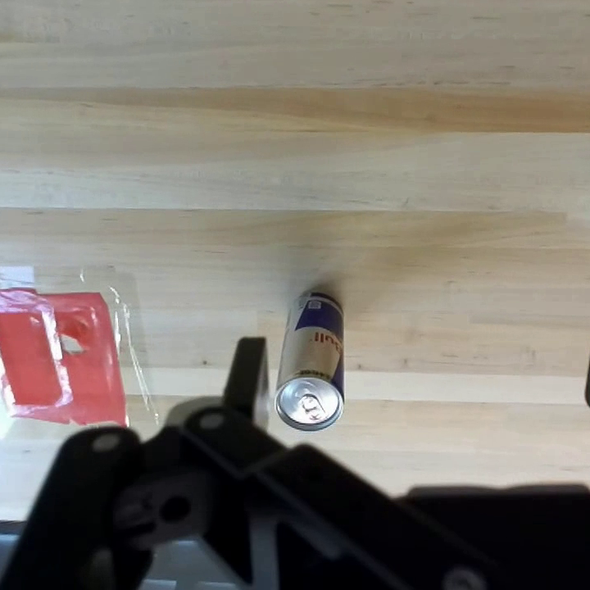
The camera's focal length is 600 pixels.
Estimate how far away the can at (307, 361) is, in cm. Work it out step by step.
True size ≈ 4.9 cm
Opposite edges: (280, 361), (342, 361)
Size in the image = 342 - 280 = 62 px
Distance = focal length * true size / size in the image = 600 * 4.9 / 62 = 47.4 cm
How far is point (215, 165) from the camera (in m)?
0.50
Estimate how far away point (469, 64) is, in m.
0.46
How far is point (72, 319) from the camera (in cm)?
57.7
